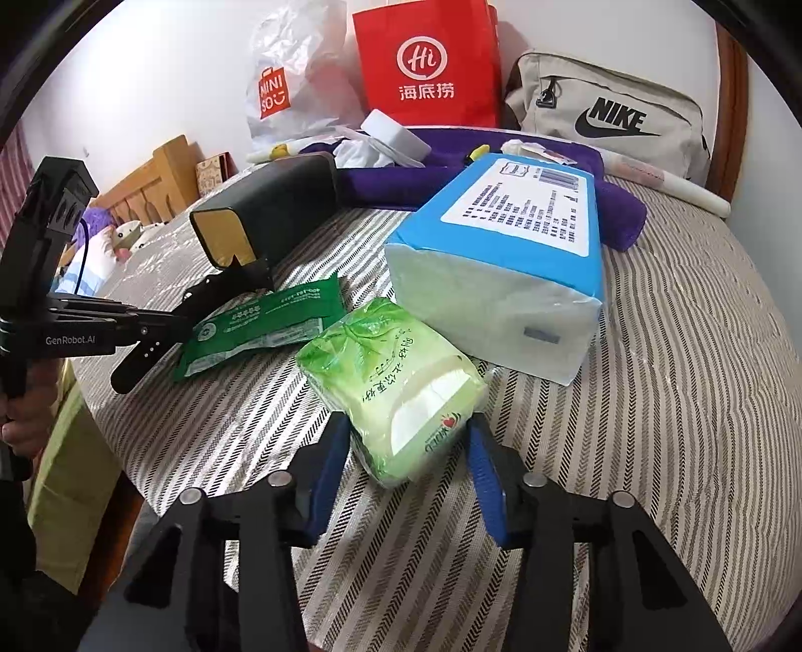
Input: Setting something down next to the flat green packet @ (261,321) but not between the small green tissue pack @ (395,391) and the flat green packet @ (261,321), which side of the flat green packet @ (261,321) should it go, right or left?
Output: left
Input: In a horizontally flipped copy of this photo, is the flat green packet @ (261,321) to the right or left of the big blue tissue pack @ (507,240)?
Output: right
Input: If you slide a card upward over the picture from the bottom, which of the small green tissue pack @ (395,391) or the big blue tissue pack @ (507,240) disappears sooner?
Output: the small green tissue pack
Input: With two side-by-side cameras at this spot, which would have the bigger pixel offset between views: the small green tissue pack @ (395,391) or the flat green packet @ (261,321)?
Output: the small green tissue pack
